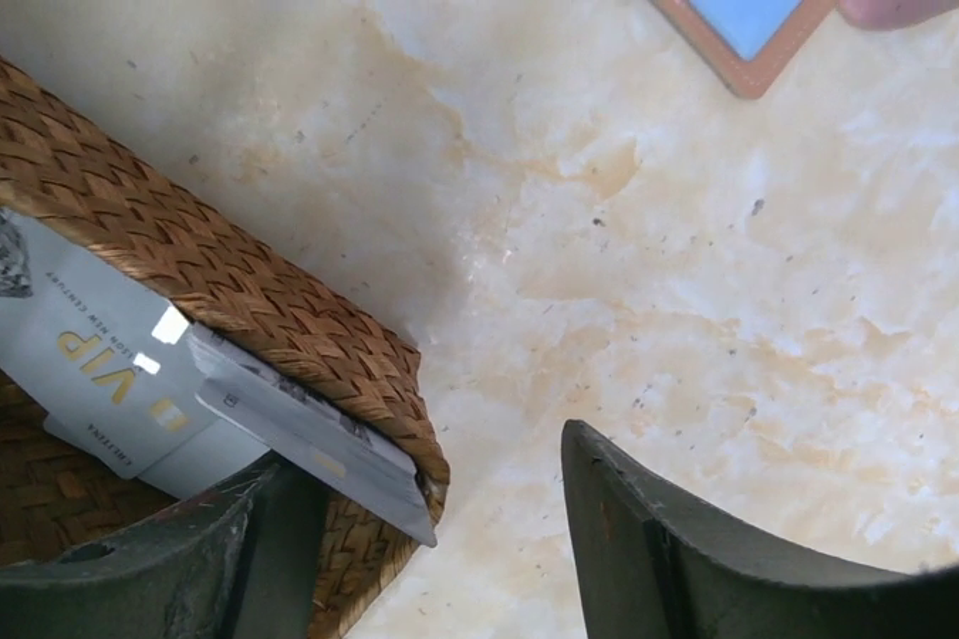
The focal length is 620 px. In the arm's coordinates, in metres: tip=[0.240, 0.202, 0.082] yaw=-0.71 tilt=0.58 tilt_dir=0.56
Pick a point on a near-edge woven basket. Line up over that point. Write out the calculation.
Near-edge woven basket: pixel (145, 227)
Where the gripper would land: (433, 394)
Offset right in the image ≈ -0.064 m
Offset up in the image ≈ 0.048 m
Image right, in the arm's axes = (cos(yaw), sin(yaw)) = (cos(-0.71), sin(-0.71)) = (0.758, -0.652)
Image up, in the arm's axes = (-sin(yaw), cos(yaw)) = (0.652, 0.758)
Move = offset right × image right + offset up × image up = -0.064 × (0.758, -0.652) + 0.048 × (0.652, 0.758) = (-0.017, 0.078) m
Goal = tip + move = (0.240, 0.202) + (-0.017, 0.078) = (0.223, 0.280) m
Distance to move = √((-0.017)² + 0.078²) = 0.080 m
Already lined up (within 0.02 m)? 0.080 ≥ 0.02, so no
